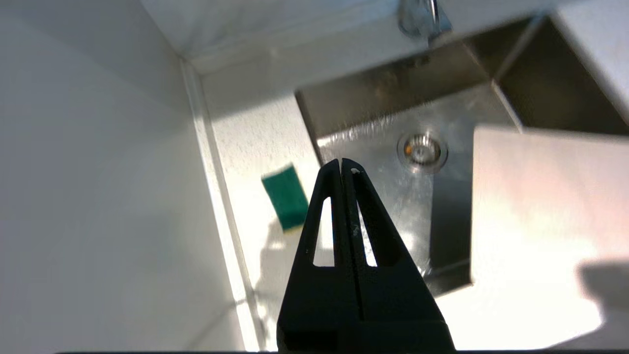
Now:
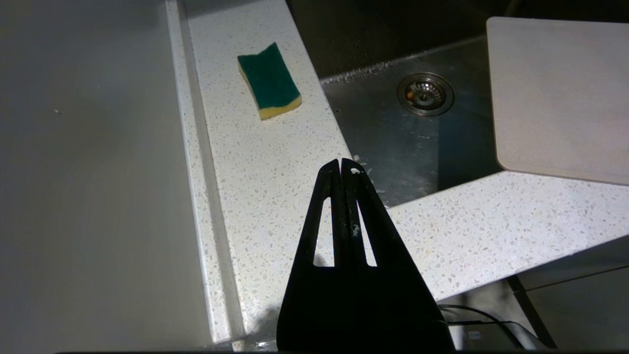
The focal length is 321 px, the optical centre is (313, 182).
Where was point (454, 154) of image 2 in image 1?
[444, 212]
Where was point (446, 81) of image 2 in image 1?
[442, 138]
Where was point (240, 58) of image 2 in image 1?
[263, 179]
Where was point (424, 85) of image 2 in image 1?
[422, 141]
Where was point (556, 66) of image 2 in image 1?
[528, 180]
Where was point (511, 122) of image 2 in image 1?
[484, 236]
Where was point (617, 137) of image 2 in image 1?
[565, 254]
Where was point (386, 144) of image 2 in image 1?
[385, 202]
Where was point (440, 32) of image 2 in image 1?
[438, 89]
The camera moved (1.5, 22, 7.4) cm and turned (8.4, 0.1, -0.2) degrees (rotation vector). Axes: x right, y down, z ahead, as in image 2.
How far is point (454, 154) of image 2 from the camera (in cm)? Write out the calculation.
Same point in image 1: (444, 212)
Lens distortion: small
Corrected for the turn = (444, 212) rotated by (-8.4, -0.1, 0.2) degrees = (446, 261)
Shift in y = 261 - 154 = 107 px
Pixels from centre = 261 - 182 = 79 px
Depth = (focal length * move down - pixels from centre * move ahead) / shift = (321 * 22 - 79 * 7.4) / 107 = (7062 - 584.6) / 107 = 6477.4 / 107 = 60.5 cm
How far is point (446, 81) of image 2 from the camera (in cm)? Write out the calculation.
Same point in image 1: (442, 138)
Lens distortion: small
Corrected for the turn = (442, 138) rotated by (-8.4, -0.1, 0.2) degrees = (440, 186)
Shift in y = 186 - 81 = 105 px
Pixels from centre = 186 - 182 = 4 px
Depth = (focal length * move down - pixels from centre * move ahead) / shift = (321 * 22 - 4 * 7.4) / 105 = (7062 - 29.6) / 105 = 7032.4 / 105 = 67.0 cm
